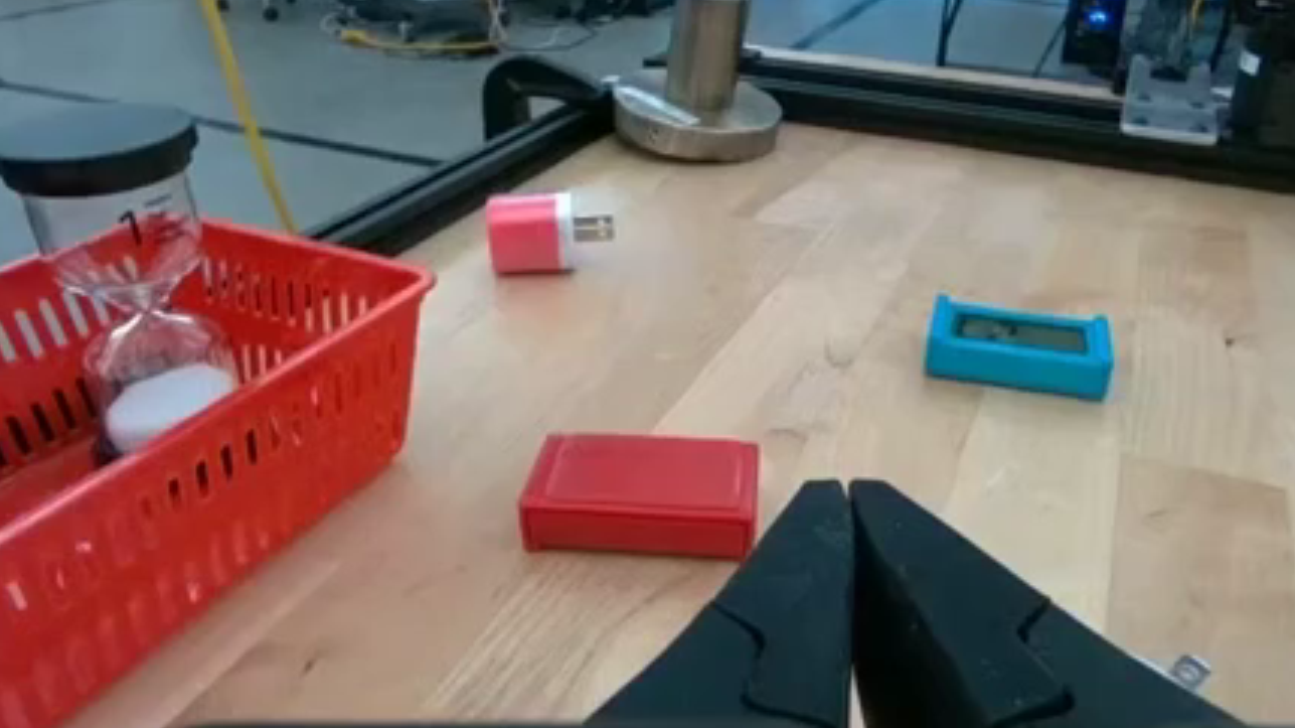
Can the hand, opened 5 centimetres, get around the red block near (641,490)? (yes/no)
Yes
How far away does the red block near (641,490) sit from the point where this was shot? Round it. Spell it out.
Twenty-five centimetres
How long is the red block near (641,490), measured along its longest visible side? Round it. Spell it out.
Six centimetres
